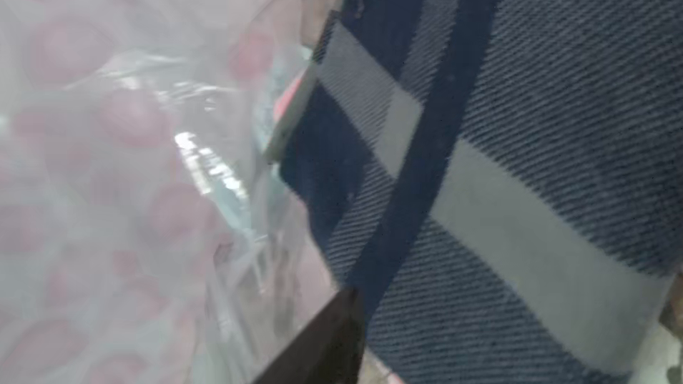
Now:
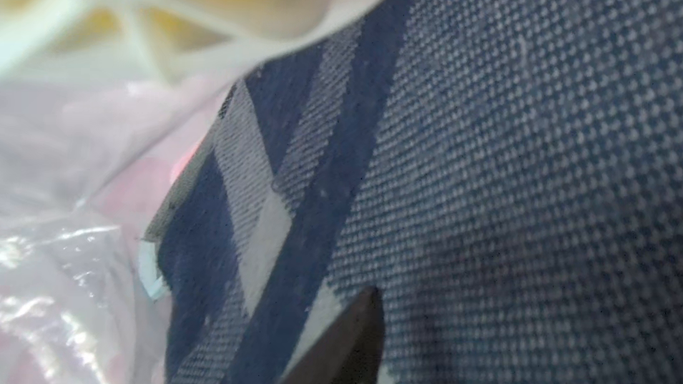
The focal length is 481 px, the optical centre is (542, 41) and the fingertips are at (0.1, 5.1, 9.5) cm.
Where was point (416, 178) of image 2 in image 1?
[530, 49]
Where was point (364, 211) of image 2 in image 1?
[487, 83]
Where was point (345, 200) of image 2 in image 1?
[471, 78]
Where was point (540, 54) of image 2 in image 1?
out of view
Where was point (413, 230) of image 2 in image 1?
[530, 85]
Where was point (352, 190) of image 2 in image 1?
[476, 71]
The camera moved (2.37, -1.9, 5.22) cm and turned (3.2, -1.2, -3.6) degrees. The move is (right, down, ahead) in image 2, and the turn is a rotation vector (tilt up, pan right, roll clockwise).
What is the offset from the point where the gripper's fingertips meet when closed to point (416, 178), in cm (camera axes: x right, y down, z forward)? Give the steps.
Same point in image 1: (530, 49)
Lens distortion: small
Without the rotation = (530, 49) rotated by (-3.2, 1.2, 3.6) degrees = (539, 75)
Shift in x = 539 - 416 = 123 px
Pixels from centre = 539 - 542 = -3 px
Depth = (focal length * move right - pixels from centre * move ahead) / shift = (481 * 2.37 - (-3) * 5.22) / 123 = (1139.97 - (-15.66)) / 123 = 1155.63 / 123 = 9.4 cm
Right of the camera ≈ -2.5 cm
Down from the camera ≈ 2.5 cm
Offset = (right, down, depth) - fingertips = (-2.5, 2.5, 9.4) - (0.1, 5.1, 9.5) = (-2.6, -2.6, -0.1) cm
Between the fingers? no
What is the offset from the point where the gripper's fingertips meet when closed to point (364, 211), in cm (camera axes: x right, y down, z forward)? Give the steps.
Same point in image 1: (487, 83)
Lens distortion: small
Without the rotation = (487, 83) rotated by (-3.2, 1.2, 3.6) degrees = (493, 107)
Shift in x = 493 - 364 = 129 px
Pixels from centre = 493 - 542 = -49 px
Depth = (focal length * move right - pixels from centre * move ahead) / shift = (481 * 2.37 - (-49) * 5.22) / 129 = (1139.97 - (-255.78)) / 129 = 1395.75 / 129 = 10.8 cm
Right of the camera ≈ -4.0 cm
Down from the camera ≈ 3.6 cm
Offset = (right, down, depth) - fingertips = (-4.0, 3.6, 10.8) - (0.1, 5.1, 9.5) = (-4.1, -1.5, 1.3) cm
Between the fingers? no
